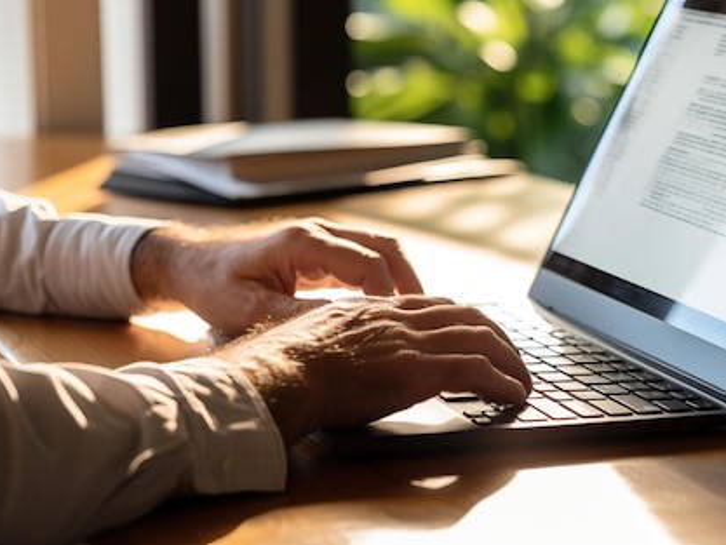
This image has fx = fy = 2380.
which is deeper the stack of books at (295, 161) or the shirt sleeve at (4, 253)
The stack of books
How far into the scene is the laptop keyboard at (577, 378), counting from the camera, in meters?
1.381m
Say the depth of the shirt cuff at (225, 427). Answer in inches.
47.9in
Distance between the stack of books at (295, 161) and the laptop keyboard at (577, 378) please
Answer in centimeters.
78.4cm
